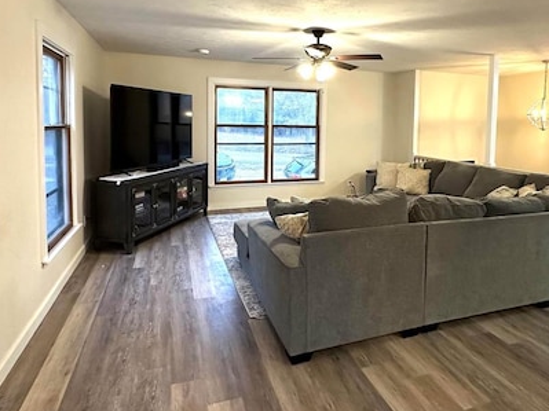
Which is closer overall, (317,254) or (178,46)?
(317,254)

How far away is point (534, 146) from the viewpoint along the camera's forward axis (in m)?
7.88

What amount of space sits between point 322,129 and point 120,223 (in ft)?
13.4

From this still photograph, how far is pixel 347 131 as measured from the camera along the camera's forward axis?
788 centimetres

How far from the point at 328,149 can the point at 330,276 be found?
5.36m

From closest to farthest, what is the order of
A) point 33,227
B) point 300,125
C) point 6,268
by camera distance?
point 6,268, point 33,227, point 300,125

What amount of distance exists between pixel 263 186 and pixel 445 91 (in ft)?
12.0

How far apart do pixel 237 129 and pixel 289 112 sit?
3.18 feet

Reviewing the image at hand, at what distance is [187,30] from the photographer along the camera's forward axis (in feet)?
15.3

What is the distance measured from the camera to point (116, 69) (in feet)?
20.9

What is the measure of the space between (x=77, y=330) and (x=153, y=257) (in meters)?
1.67

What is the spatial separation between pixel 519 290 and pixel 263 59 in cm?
476

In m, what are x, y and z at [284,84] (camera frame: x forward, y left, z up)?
(7.34, -0.16, 1.98)

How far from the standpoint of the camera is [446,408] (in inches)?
86.9

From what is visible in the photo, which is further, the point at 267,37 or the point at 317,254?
the point at 267,37

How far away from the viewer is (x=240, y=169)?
291 inches

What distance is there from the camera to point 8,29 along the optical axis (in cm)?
263

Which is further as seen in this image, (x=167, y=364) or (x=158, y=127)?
(x=158, y=127)

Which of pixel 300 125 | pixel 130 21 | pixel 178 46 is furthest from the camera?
pixel 300 125

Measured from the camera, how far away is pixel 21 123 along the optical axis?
2833mm

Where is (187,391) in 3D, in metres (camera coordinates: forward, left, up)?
(2.37, 0.46, -0.98)

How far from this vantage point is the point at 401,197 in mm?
2877

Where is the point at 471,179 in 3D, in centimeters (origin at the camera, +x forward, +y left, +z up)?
(572, -254, 34)
